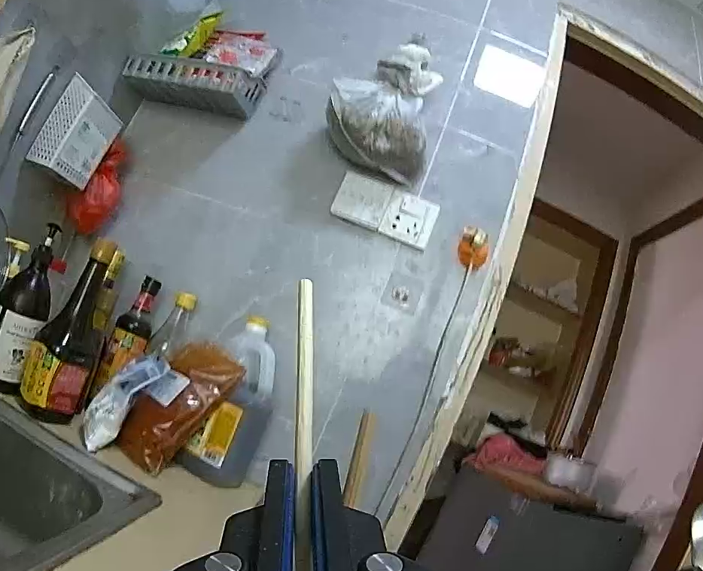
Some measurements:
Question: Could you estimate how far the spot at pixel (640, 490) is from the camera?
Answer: Approximately 47.3 inches.

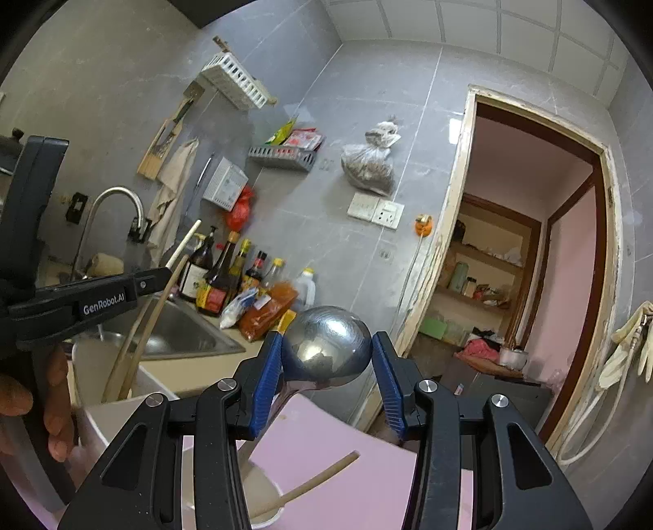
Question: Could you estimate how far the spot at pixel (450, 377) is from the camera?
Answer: Approximately 44.9 inches.

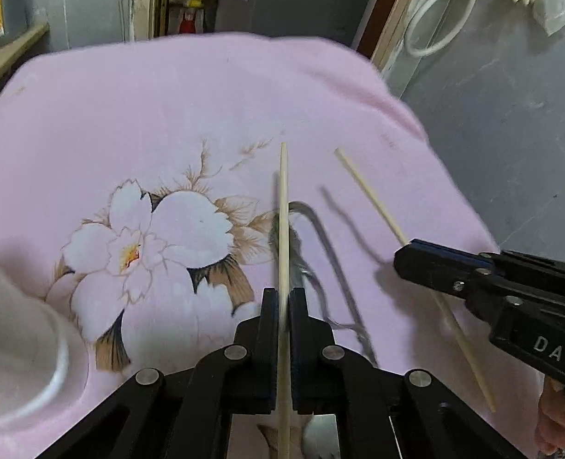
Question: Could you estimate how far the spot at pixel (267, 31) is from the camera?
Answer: Approximately 35.0 inches.

